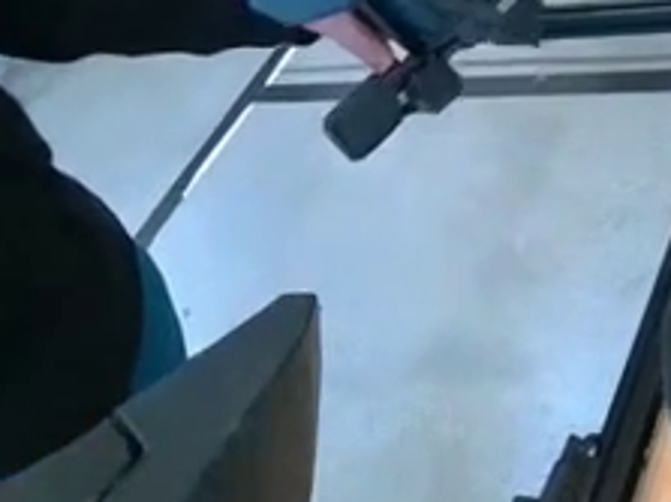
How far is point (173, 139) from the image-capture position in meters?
2.74

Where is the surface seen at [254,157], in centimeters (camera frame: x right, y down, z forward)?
(-19.9, -23.8, 247.5)

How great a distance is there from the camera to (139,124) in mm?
2886

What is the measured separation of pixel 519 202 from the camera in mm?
1917

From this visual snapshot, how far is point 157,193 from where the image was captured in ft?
8.44

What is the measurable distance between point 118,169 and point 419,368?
1.32m

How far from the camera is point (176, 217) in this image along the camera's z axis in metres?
2.46

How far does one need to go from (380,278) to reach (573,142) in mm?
483

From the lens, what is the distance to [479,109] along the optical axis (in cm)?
219.2

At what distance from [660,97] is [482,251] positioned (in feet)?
1.62

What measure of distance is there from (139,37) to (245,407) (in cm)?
49.1

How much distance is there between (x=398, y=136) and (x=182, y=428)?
2.21 m

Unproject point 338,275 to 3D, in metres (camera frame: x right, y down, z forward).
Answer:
(0.011, 0.046, 2.027)

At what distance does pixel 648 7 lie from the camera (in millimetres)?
713

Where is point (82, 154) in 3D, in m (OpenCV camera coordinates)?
(-0.733, -0.287, 2.914)

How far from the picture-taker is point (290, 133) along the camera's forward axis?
2.48 meters

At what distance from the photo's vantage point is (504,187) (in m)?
1.98
